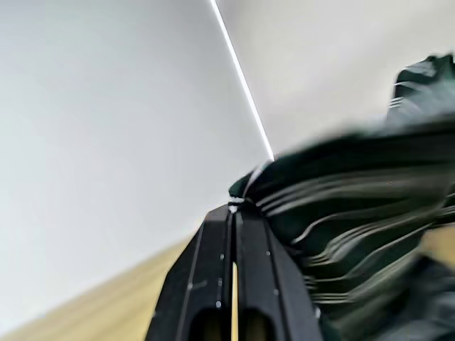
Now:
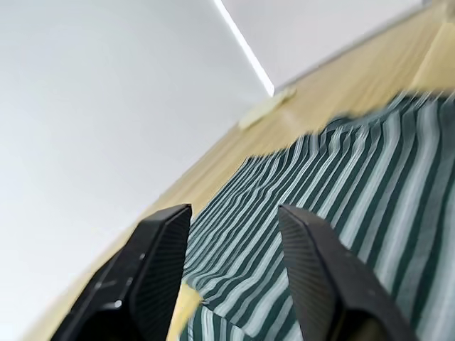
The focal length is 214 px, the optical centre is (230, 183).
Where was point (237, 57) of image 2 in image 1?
[258, 151]
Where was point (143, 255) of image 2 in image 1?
on the gripper
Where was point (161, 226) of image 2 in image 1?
on the gripper
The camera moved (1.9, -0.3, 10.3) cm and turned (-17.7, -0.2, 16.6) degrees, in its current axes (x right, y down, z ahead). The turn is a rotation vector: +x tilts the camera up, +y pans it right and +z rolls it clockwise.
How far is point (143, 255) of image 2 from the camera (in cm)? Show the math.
Match in image 1: it moves with the camera, so can't triangulate
Estimated depth ≈ 6.1 cm
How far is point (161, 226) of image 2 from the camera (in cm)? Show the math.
Match in image 1: it moves with the camera, so can't triangulate
Estimated depth ≈ 7.2 cm
